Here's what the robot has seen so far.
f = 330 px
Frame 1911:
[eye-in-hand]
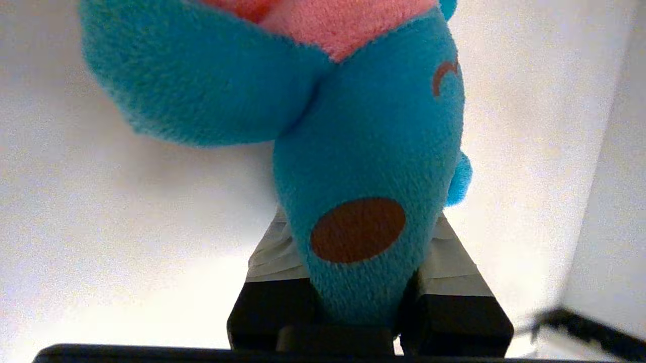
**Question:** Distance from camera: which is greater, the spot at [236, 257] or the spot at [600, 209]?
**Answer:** The spot at [600, 209]

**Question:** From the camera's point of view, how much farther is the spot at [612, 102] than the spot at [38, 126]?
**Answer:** 29.3 cm

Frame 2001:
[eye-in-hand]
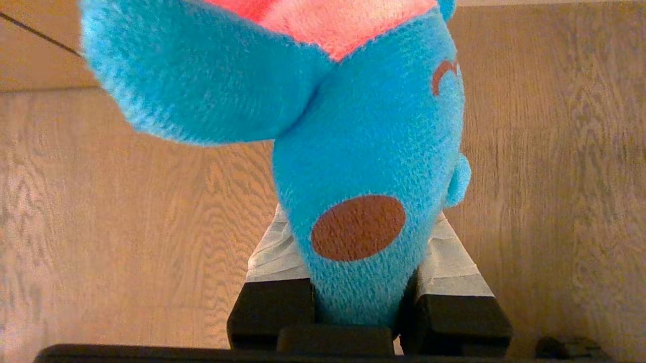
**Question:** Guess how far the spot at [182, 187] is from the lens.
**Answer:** 62.0 cm

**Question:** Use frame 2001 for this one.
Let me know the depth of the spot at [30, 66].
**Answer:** 51.7 cm

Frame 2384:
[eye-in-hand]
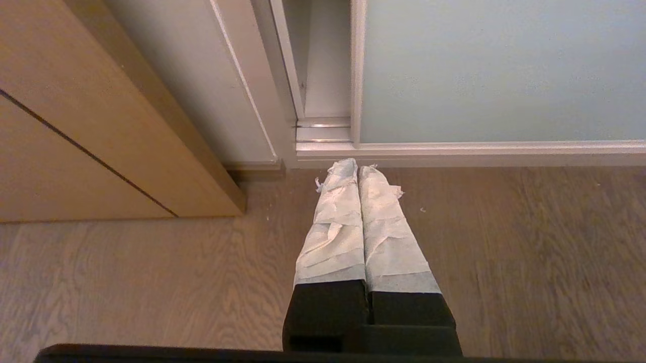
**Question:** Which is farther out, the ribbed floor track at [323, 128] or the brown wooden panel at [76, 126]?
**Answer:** The ribbed floor track

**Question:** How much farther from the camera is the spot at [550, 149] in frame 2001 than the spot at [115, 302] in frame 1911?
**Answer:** 42.9 cm

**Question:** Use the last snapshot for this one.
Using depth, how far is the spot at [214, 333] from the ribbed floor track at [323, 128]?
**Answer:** 50.3 cm

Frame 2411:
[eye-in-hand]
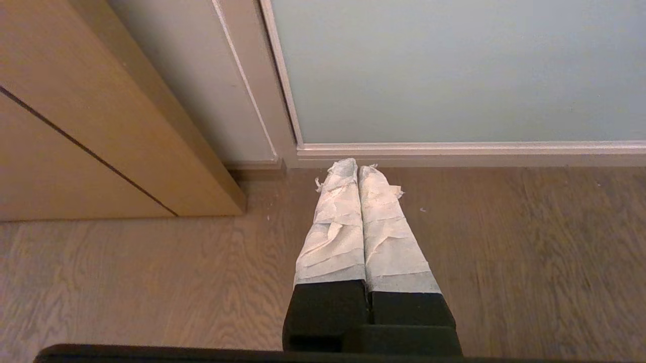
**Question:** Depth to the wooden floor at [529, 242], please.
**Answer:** 70.8 cm

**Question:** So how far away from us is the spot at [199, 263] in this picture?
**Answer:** 73.2 cm

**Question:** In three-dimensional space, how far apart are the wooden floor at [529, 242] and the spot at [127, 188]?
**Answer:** 82.8 cm

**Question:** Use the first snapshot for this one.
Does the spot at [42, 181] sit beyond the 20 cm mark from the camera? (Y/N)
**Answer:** N

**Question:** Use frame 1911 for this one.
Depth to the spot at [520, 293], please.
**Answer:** 39.1 cm

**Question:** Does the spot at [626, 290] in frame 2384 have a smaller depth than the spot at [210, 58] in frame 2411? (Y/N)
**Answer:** N

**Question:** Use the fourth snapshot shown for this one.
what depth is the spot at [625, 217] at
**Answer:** 72.0 cm

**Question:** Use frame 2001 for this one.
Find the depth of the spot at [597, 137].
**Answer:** 57.8 cm

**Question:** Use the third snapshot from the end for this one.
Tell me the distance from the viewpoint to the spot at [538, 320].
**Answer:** 57.6 cm

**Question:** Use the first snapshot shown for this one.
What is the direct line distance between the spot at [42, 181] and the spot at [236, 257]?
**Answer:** 9.4 cm

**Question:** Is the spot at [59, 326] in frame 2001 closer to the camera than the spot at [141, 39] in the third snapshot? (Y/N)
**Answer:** N

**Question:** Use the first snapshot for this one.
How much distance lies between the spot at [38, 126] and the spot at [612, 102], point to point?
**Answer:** 57.0 cm

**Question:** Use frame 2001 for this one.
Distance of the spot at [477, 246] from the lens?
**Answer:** 58.5 cm

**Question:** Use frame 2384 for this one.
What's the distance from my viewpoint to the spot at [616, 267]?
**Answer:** 67.6 cm

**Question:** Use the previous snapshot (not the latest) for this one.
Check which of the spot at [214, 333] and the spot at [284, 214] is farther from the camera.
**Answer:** The spot at [284, 214]

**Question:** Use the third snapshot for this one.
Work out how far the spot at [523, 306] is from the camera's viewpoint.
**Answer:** 65.5 cm

